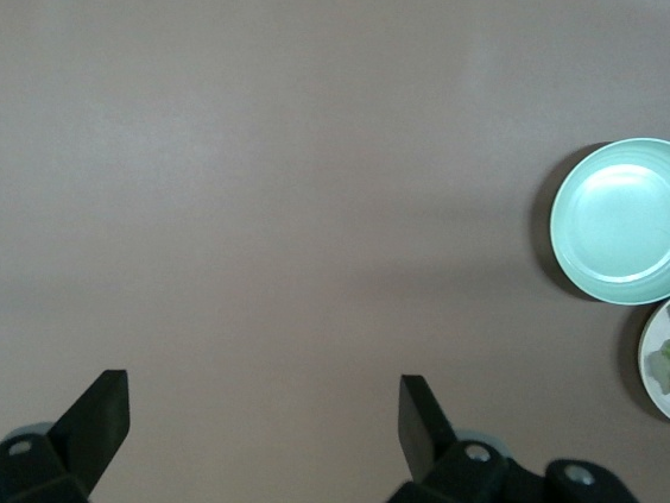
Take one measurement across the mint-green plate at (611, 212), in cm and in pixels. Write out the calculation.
Real size ~ 18.9 cm
Edges: (610, 144), (610, 301)
Size in pixels = 301 - 144 = 157 px
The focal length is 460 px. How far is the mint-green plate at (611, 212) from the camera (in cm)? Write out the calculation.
Distance from the camera = focal length * real size / size in pixels = 460 * 18.9 / 157 = 55.4 cm
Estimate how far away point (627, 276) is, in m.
0.564
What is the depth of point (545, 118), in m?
0.554
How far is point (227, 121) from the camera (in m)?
0.564
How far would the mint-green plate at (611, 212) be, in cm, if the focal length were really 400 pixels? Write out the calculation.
Distance from the camera = focal length * real size / size in pixels = 400 * 18.9 / 157 = 48.2 cm
